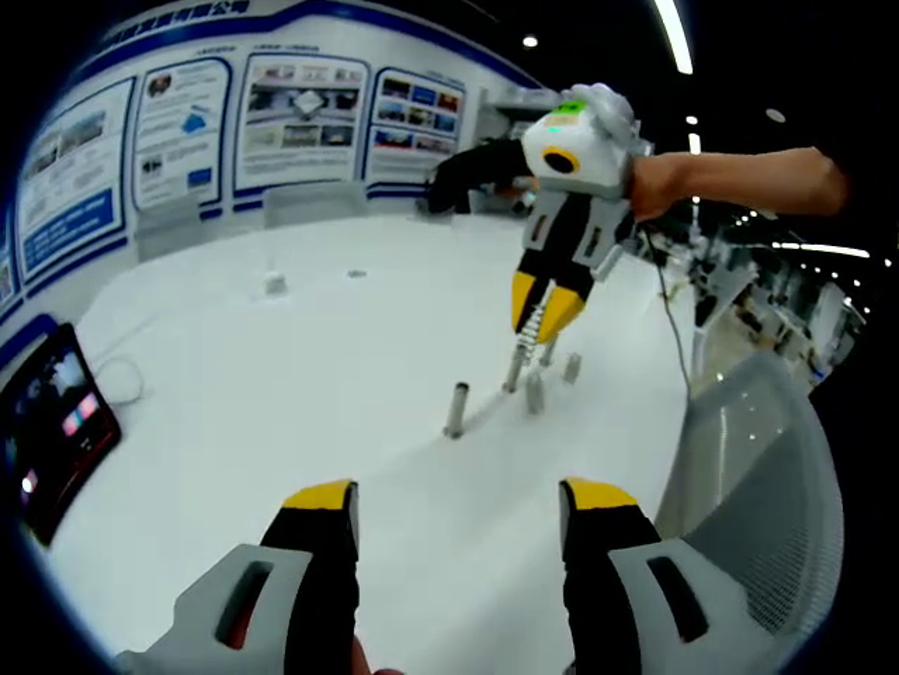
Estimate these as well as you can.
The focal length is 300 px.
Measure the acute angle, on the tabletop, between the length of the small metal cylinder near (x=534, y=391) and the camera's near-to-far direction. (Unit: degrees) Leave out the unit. 5
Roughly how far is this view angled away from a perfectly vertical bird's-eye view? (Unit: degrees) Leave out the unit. 59
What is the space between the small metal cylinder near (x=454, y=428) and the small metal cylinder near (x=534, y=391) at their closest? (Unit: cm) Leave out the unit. 8.7
